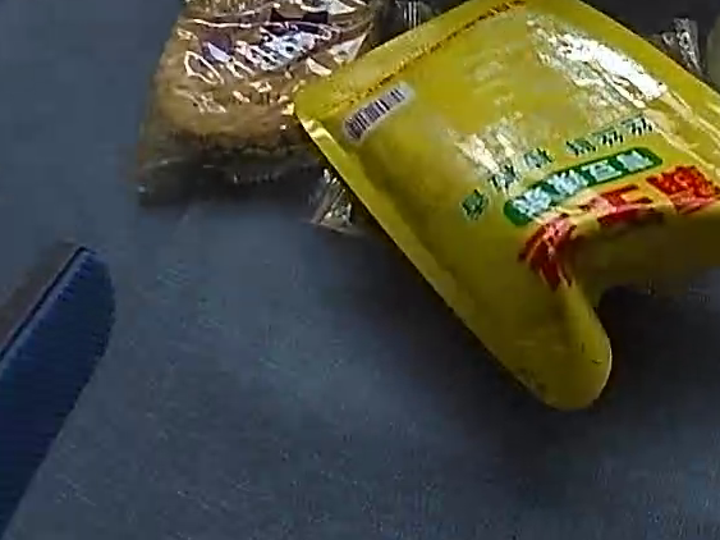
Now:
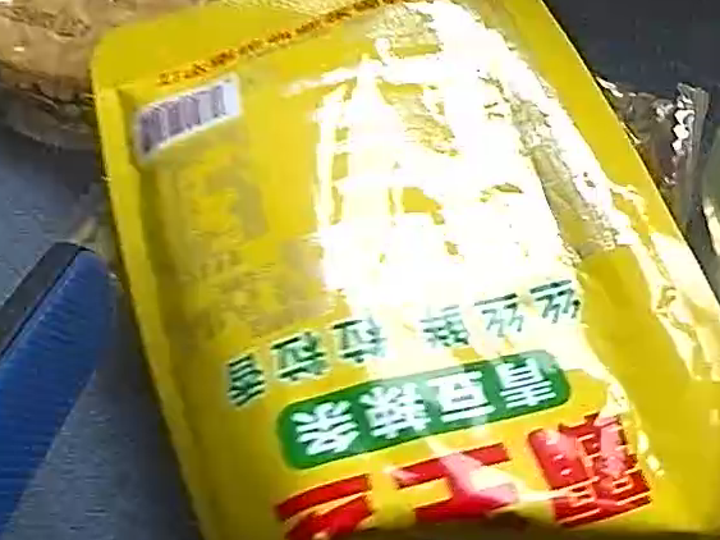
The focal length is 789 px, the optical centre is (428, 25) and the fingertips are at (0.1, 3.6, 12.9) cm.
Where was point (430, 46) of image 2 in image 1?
[518, 31]
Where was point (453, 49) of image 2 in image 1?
[533, 29]
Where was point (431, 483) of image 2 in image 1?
[602, 205]
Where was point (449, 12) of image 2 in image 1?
[521, 13]
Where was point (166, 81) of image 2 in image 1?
[354, 101]
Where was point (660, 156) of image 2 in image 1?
[676, 55]
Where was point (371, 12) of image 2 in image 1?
[474, 27]
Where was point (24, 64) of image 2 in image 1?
[237, 131]
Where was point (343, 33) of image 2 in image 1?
[462, 41]
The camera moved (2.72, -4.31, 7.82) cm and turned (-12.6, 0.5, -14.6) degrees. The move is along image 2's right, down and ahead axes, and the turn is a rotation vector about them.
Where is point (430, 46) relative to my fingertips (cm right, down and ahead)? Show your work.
Same point in image 1: (518, 31)
Lens distortion: small
Corrected for the turn = (518, 31) rotated by (12.6, -0.5, 14.6) degrees = (531, -121)
Disparity in y = -121 - 46 = -167 px
Pixels from centre = -121 - 25 = -146 px
Depth = (focal length * move down - pixels from centre * move ahead) / disparity = (789 * (-4.31) - (-146) * 7.82) / (-167) = (-3400.59 - (-1141.72)) / (-167) = -2258.87 / (-167) = 13.5 cm
Right of the camera = (x - centre x) * depth / focal length = (430 - 428) * 13.5 / 789 = 0.0 cm
Down from the camera = (y - centre y) * depth / focal length = (46 - 25) * 13.5 / 789 = 0.4 cm
Offset = (right, down, depth) - fingertips = (0.0, 0.4, 13.5) - (0.1, 3.6, 12.9) = (-0.1, -3.2, 0.6) cm
Between the fingers? no
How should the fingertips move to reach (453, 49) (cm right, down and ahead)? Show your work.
Same point in image 1: (533, 29)
Lens distortion: small
Corrected for the turn = (533, 29) rotated by (12.6, -0.5, 14.6) degrees = (546, -119)
Disparity in y = -119 - 49 = -168 px
Pixels from centre = -119 - 25 = -144 px
Depth = (focal length * move down - pixels from centre * move ahead) / disparity = (789 * (-4.31) - (-144) * 7.82) / (-168) = (-3400.59 - (-1126.08)) / (-168) = -2274.51 / (-168) = 13.5 cm
Right of the camera = (x - centre x) * depth / focal length = (453 - 428) * 13.5 / 789 = 0.4 cm
Down from the camera = (y - centre y) * depth / focal length = (49 - 25) * 13.5 / 789 = 0.4 cm
Offset = (right, down, depth) - fingertips = (0.4, 0.4, 13.5) - (0.1, 3.6, 12.9) = (0.3, -3.2, 0.6) cm
Between the fingers? no
